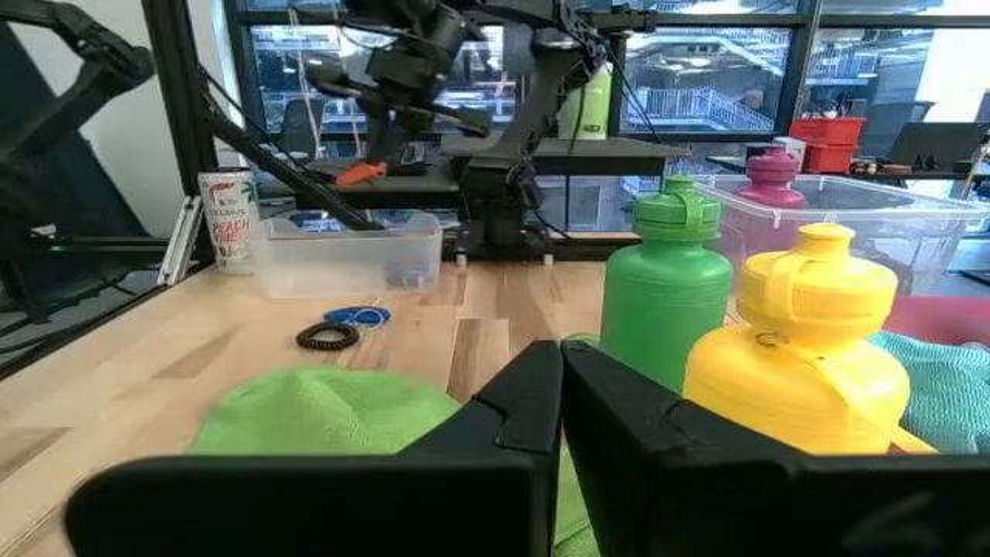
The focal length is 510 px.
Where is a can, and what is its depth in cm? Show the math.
Location: (228, 192)
Opposite edges: (207, 226), (259, 216)
Size in the image = sqrt((259 - 207)^2 + (226 - 216)^2) = 53 px
Actual size: about 6.3 cm
Distance from the camera = focal length * actual size / size in the image = 510 * 6.3 / 53 = 60.6 cm
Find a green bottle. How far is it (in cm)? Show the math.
Location: (669, 277)
Opposite edges: (615, 252), (725, 306)
Size in the image = sqrt((725 - 615)^2 + (306 - 252)^2) = 123 px
Actual size: about 7.1 cm
Distance from the camera = focal length * actual size / size in the image = 510 * 7.1 / 123 = 29.4 cm
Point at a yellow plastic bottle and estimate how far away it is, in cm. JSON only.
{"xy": [789, 373], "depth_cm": 17.3}
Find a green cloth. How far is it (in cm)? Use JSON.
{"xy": [311, 410], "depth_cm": 28.8}
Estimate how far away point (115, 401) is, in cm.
37.3
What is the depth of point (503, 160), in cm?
65.5
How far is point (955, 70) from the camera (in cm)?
221.6
